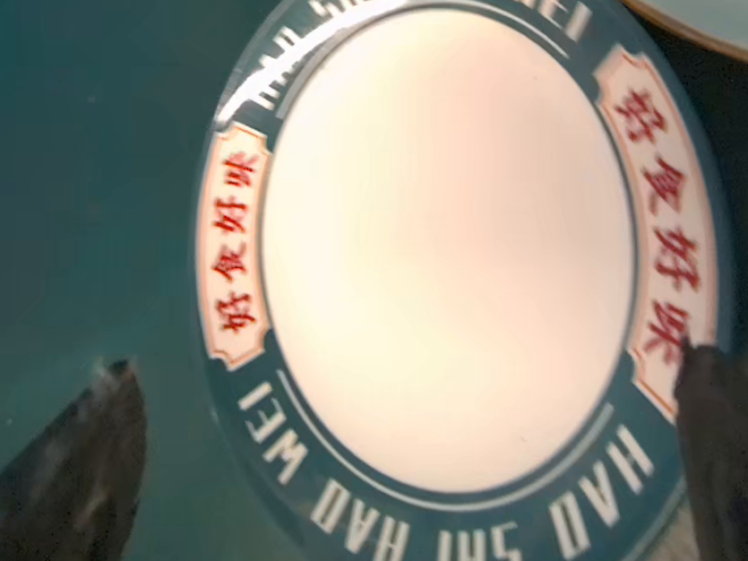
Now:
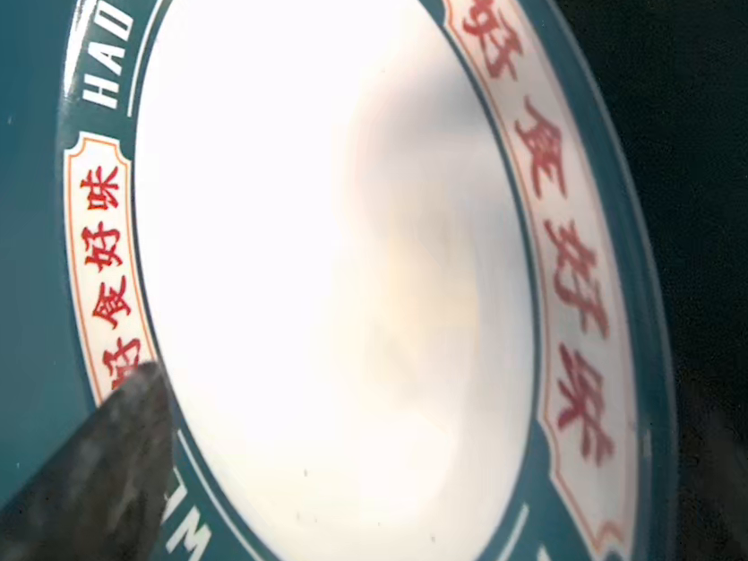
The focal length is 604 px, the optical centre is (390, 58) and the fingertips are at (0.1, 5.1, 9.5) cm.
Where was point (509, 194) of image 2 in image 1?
[625, 213]
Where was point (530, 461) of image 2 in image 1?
[616, 376]
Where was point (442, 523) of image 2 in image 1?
[530, 428]
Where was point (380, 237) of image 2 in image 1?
[504, 233]
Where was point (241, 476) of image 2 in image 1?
[340, 406]
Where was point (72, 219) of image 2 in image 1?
[208, 188]
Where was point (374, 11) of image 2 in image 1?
[540, 87]
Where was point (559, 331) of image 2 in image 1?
[654, 292]
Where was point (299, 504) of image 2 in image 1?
[394, 427]
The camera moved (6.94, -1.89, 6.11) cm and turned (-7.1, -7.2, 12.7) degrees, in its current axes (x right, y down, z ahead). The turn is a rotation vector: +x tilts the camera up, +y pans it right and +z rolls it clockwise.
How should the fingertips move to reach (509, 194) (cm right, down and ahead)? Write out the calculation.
In image 1: (625, 213)
Lens distortion: small
Without the rotation = (625, 213) rotated by (7.1, 7.2, -12.7) degrees = (733, 77)
Parallax in x = 733 - 509 = 224 px
Pixels from centre = 733 - 390 = 343 px
Depth = (focal length * move right - pixels from centre * move ahead) / parallax = (604 * 6.94 - 343 * 6.11) / 224 = (4191.76 - 2095.73) / 224 = 2096.03 / 224 = 9.4 cm
Right of the camera = (x - centre x) * depth / focal length = (509 - 390) * 9.4 / 604 = 1.9 cm
Down from the camera = (y - centre y) * depth / focal length = (194 - 58) * 9.4 / 604 = 2.1 cm
Offset = (right, down, depth) - fingertips = (1.9, 2.1, 9.4) - (0.1, 5.1, 9.5) = (1.8, -3.0, -0.1) cm
Between the fingers? no
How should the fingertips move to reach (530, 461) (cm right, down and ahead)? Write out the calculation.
In image 1: (616, 376)
Lens distortion: small
Without the rotation = (616, 376) rotated by (7.1, 7.2, -12.7) degrees = (751, 238)
Parallax in y = 238 - 461 = -223 px
Pixels from centre = 238 - 58 = 180 px
Depth = (focal length * move down - pixels from centre * move ahead) / parallax = (604 * (-1.89) - 180 * 6.11) / (-223) = (-1141.56 - 1099.8) / (-223) = -2241.36 / (-223) = 10.1 cm
Right of the camera ~ 2.3 cm
Down from the camera ~ 6.3 cm
Offset = (right, down, depth) - fingertips = (2.3, 6.3, 10.1) - (0.1, 5.1, 9.5) = (2.2, 1.2, 0.6) cm
Between the fingers? maybe
